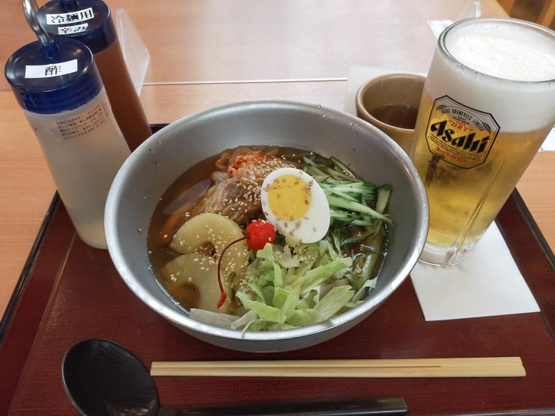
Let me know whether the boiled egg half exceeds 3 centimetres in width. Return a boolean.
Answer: True
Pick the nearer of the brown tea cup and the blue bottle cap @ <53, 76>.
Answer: The blue bottle cap.
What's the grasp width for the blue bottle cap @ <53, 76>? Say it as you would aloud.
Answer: Six centimetres.
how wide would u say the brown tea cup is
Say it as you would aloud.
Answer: Seven centimetres.
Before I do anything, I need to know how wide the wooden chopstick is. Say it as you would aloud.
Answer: One centimetre.
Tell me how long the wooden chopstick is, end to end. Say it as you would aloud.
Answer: Twenty-two centimetres.
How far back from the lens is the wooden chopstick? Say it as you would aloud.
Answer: Thirty-four centimetres.
